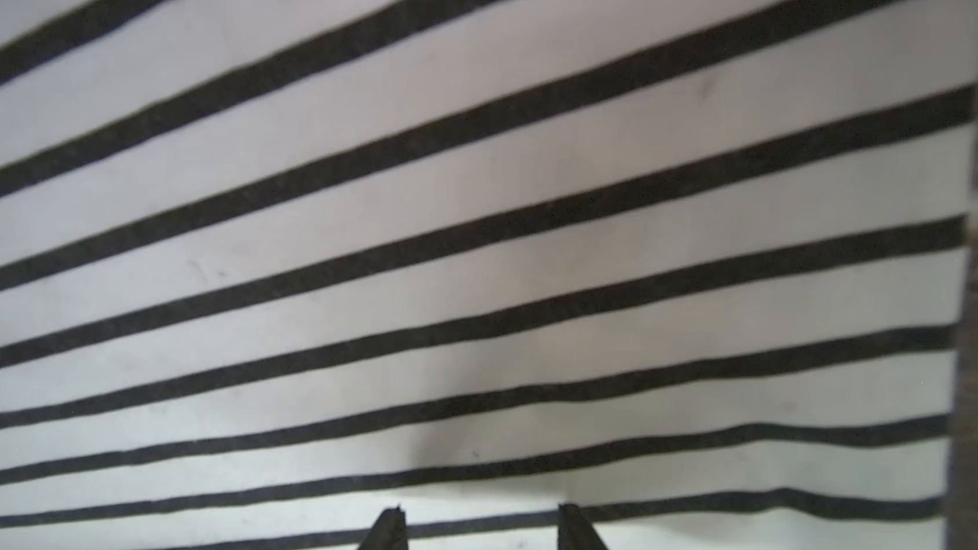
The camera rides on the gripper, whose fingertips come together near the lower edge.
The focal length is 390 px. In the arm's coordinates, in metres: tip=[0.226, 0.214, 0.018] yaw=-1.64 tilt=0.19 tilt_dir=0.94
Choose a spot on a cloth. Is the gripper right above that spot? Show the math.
Cloth: pixel (464, 242)
Where the gripper would land: (489, 494)
Offset right in the image ≈ -0.005 m
Offset up in the image ≈ 0.064 m
Image right, in the arm's axes = (cos(yaw), sin(yaw)) = (cos(-1.64), sin(-1.64)) = (-0.069, -0.998)
Image up, in the arm's axes = (-sin(yaw), cos(yaw)) = (0.998, -0.069)
Move = offset right × image right + offset up × image up = -0.005 × (-0.069, -0.998) + 0.064 × (0.998, -0.069) = (0.064, 0.001) m
Goal = tip + move = (0.226, 0.214) + (0.064, 0.001) = (0.290, 0.215) m
Length of the move = √(0.064² + 0.001²) = 0.064 m
Lined up (within 0.02 m)? 0.064 ≥ 0.02, so no
